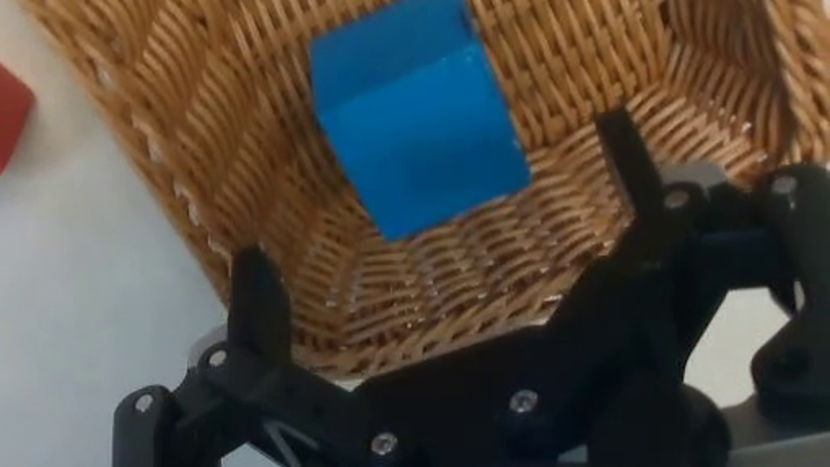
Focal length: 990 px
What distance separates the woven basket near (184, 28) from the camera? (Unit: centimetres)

30.5cm from the camera.

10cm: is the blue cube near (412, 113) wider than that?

No

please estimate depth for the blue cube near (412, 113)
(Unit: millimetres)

It's 280mm away.

